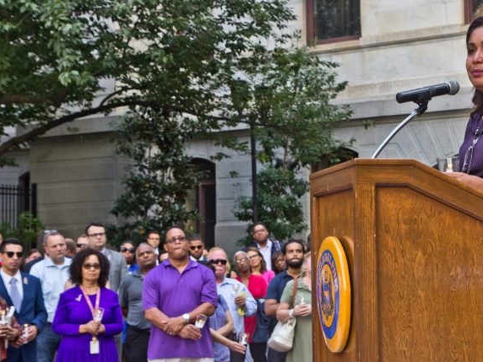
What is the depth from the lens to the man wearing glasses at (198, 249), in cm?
1268.0
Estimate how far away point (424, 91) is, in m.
4.391
